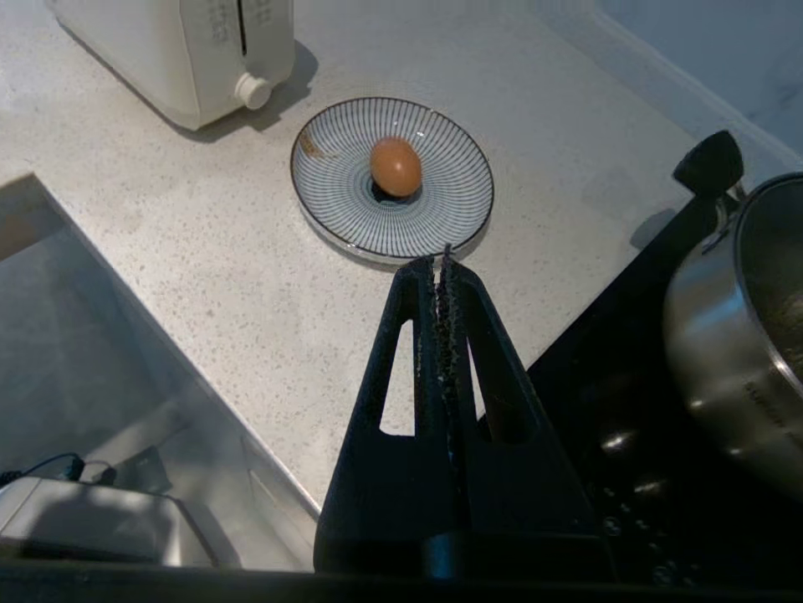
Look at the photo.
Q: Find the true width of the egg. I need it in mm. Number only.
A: 43
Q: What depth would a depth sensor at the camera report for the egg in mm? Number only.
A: 457
